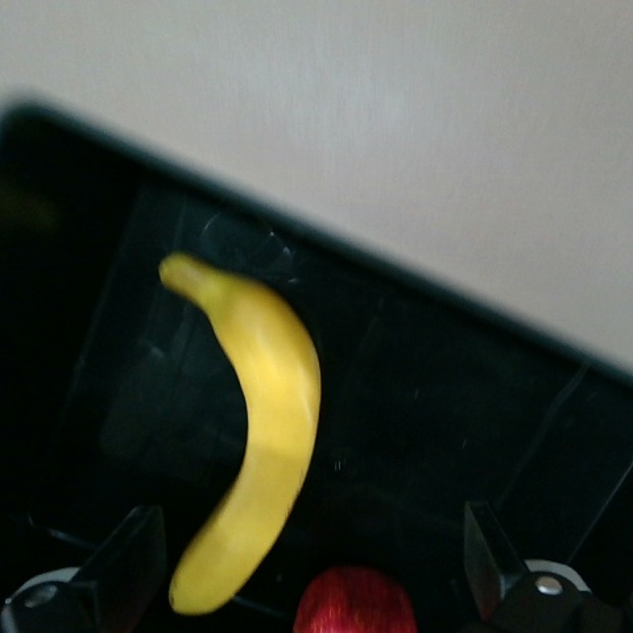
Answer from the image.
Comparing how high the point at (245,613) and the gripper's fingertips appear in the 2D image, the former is lower.
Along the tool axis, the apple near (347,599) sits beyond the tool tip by 9 cm.
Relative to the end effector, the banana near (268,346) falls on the left.
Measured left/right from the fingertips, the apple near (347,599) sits 1 cm to the right.
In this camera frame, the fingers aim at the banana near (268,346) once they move up.
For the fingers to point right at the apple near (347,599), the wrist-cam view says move down.
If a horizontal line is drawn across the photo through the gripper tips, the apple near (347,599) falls below it.
